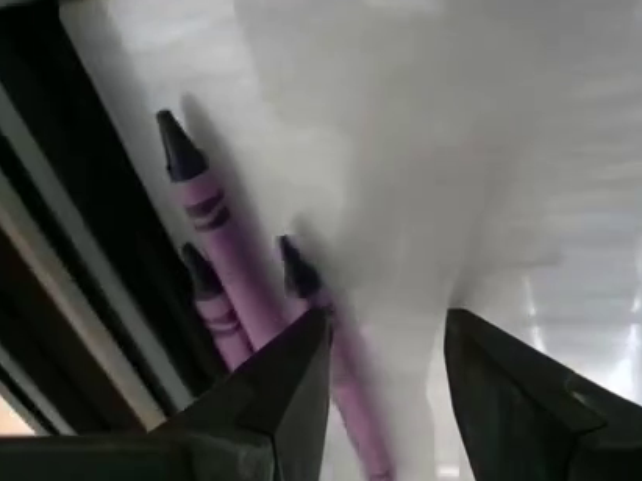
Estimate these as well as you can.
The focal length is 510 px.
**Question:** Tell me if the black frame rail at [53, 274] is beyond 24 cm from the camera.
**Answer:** Nope

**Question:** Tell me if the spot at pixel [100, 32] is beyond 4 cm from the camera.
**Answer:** Yep

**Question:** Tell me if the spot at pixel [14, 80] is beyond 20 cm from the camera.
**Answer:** Nope

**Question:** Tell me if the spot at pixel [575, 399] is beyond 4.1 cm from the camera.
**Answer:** Yep

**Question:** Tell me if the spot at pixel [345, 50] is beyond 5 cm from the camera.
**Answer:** Yep

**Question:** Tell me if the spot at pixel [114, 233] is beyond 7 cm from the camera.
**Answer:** Yep

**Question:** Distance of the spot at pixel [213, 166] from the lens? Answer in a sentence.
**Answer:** Along the camera's viewing axis, the spot at pixel [213, 166] is 10.1 cm out.

